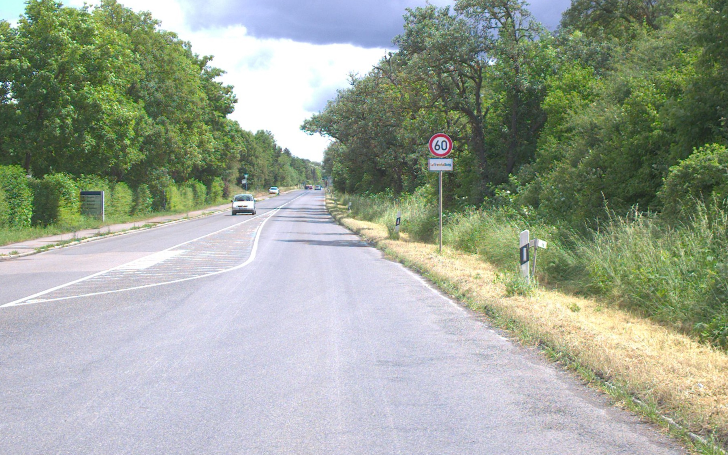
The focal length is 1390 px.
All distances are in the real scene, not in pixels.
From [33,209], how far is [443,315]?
38962 millimetres

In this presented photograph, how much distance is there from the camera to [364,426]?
30.8 ft

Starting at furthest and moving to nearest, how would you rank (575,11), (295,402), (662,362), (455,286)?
(575,11)
(455,286)
(662,362)
(295,402)

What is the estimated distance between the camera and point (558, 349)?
45.1 feet

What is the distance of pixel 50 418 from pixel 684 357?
5993 millimetres

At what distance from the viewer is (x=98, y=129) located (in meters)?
57.4

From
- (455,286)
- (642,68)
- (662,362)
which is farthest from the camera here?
(642,68)

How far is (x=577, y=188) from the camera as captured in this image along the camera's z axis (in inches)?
1261

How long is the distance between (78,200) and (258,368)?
177 feet

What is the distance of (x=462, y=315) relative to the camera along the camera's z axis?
18222 millimetres

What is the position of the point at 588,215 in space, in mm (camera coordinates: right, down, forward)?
(4732, -257, 29313)

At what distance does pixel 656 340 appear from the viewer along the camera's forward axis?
13.8 meters

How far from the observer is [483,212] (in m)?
44.7

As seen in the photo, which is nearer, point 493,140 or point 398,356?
point 398,356

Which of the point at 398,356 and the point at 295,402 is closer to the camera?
the point at 295,402

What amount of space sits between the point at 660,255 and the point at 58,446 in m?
11.1

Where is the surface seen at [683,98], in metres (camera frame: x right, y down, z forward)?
(6.25, -2.50, 27.18)

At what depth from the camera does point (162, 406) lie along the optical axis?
1010 centimetres

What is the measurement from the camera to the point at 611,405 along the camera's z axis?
1056cm

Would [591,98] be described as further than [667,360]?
Yes

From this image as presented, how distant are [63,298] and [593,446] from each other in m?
12.7

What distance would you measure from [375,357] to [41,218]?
44.0 m

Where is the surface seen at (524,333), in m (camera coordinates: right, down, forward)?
(1.79, 1.18, 15.51)
